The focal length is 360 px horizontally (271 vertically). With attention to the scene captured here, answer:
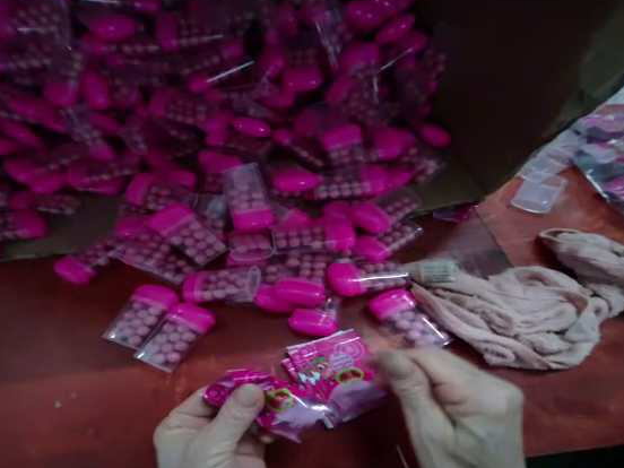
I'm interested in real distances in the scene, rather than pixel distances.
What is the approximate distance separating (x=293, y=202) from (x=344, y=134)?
0.10 meters

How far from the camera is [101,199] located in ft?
1.16

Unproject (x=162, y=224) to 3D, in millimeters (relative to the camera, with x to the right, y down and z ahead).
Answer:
(-126, -11, 295)

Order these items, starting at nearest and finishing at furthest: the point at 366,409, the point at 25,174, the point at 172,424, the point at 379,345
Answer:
the point at 172,424, the point at 366,409, the point at 379,345, the point at 25,174

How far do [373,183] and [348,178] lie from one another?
3.0 cm

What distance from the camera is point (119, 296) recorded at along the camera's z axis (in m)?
0.29

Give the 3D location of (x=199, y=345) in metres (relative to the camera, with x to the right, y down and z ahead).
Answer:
(-0.090, 0.118, 0.261)

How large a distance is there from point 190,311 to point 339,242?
143 millimetres

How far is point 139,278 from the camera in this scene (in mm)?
300

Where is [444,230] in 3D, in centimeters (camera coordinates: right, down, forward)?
(12.7, -0.1, 37.5)

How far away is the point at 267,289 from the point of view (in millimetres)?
272

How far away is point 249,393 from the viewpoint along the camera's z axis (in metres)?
0.17

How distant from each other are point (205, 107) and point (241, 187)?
0.13m

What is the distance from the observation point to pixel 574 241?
340 millimetres

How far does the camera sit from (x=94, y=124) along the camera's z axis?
355mm

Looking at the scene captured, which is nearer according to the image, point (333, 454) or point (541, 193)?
point (333, 454)

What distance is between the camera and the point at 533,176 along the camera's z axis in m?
0.42

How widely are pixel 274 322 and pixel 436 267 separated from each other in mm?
146

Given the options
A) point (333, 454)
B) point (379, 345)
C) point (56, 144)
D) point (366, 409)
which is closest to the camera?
point (333, 454)

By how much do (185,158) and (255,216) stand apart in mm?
162

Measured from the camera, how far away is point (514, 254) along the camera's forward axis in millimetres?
359

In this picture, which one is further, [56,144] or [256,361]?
[56,144]

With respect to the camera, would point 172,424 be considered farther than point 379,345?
No
